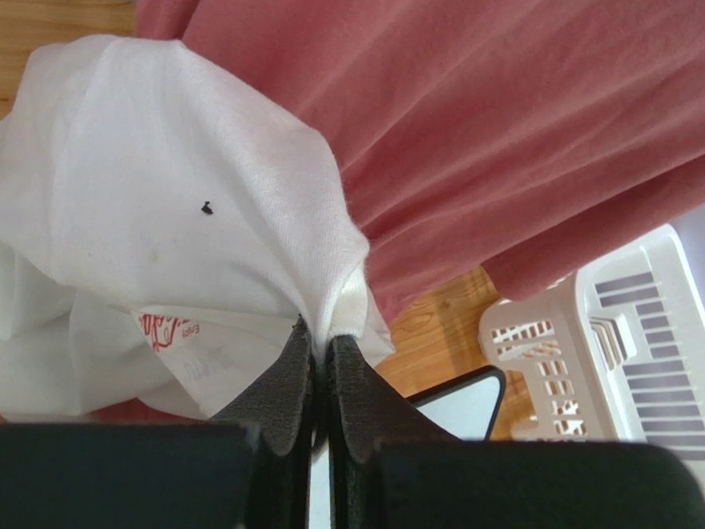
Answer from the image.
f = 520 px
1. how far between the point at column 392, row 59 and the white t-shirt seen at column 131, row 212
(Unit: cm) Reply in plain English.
Measured point to point, the point at column 392, row 59 and the white t-shirt seen at column 131, row 212 are 15.9cm apart.
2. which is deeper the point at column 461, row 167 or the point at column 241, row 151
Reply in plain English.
In this photo, of the point at column 461, row 167 and the point at column 241, row 151, the more distant one is the point at column 461, row 167.
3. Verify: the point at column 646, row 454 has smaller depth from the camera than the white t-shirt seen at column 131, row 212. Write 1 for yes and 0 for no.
1
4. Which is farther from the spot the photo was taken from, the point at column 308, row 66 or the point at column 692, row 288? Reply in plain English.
Comparing the point at column 308, row 66 with the point at column 692, row 288, the object at greater depth is the point at column 692, row 288.
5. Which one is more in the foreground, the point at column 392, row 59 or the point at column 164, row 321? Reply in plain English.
Of the point at column 392, row 59 and the point at column 164, row 321, the shallower in depth is the point at column 164, row 321.
